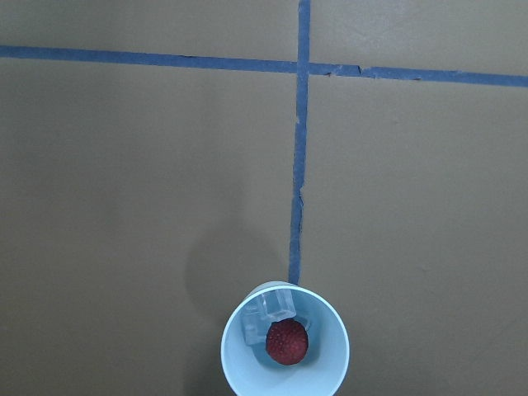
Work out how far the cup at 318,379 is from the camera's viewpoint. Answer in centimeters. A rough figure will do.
26 centimeters
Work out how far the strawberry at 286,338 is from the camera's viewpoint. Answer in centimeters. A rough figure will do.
29 centimeters
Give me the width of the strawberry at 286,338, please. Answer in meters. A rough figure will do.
0.03 meters
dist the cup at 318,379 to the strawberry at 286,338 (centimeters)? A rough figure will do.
4 centimeters
